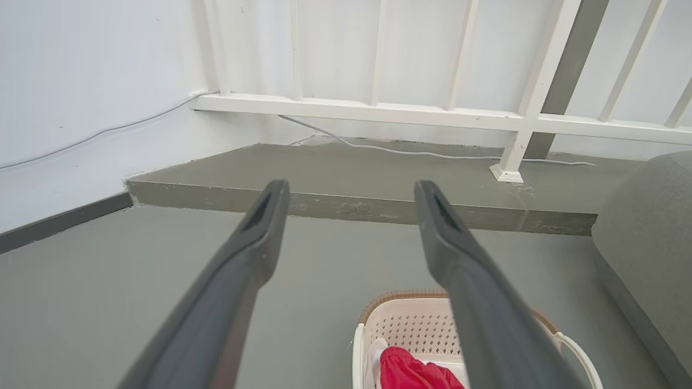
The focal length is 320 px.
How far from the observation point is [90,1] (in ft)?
1.861

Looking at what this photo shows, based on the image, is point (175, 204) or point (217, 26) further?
point (175, 204)

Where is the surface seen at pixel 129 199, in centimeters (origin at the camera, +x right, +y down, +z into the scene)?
(-57.7, 1.2, 82.4)

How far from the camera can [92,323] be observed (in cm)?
57.3

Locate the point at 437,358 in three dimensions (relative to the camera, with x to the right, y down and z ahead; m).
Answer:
(0.153, 0.274, 0.544)

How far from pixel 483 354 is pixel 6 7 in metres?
0.849

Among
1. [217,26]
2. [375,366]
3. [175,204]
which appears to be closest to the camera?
[375,366]

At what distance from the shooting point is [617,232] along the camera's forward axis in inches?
23.27

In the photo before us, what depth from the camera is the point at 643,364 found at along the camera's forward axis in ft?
1.823

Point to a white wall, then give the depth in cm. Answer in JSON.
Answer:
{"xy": [24, 78], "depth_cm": 56.5}

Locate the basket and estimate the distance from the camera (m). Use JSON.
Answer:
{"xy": [410, 322], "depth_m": 0.521}

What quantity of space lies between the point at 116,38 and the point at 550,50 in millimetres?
958

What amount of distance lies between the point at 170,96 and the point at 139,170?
0.216 meters

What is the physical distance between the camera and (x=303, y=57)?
82.1cm

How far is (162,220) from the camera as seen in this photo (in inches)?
31.58

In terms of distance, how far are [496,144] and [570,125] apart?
295 mm

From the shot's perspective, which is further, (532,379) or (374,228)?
(374,228)

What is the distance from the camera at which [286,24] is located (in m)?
0.792

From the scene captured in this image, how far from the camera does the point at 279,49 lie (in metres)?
0.832
